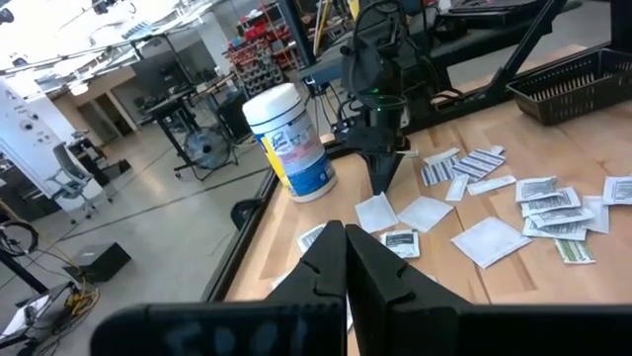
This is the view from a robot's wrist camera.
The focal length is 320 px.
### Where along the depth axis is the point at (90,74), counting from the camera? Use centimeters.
Maybe 445.8 cm.

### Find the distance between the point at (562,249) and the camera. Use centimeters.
Approximately 32.0 cm.

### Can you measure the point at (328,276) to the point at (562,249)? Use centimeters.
It's about 35.4 cm.

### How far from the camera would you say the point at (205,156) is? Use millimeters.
3708 mm from the camera.

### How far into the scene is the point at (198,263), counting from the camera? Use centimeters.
About 227.9 cm.

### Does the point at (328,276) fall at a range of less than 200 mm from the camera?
yep

